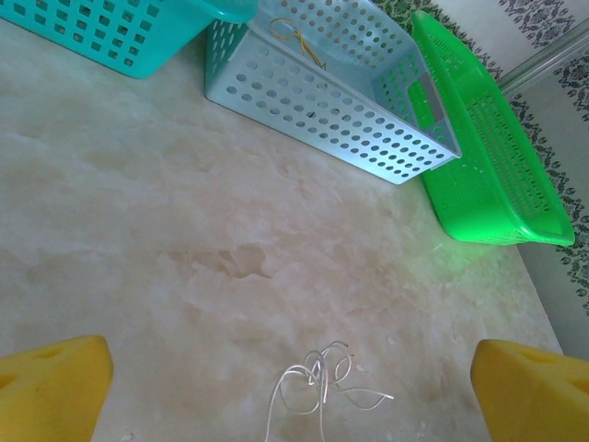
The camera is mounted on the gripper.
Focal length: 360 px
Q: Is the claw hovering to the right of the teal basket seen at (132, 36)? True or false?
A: true
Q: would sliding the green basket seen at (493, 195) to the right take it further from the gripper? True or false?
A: true
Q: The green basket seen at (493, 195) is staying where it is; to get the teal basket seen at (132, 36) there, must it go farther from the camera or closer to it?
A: farther
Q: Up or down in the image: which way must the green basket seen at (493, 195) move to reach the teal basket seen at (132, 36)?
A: up
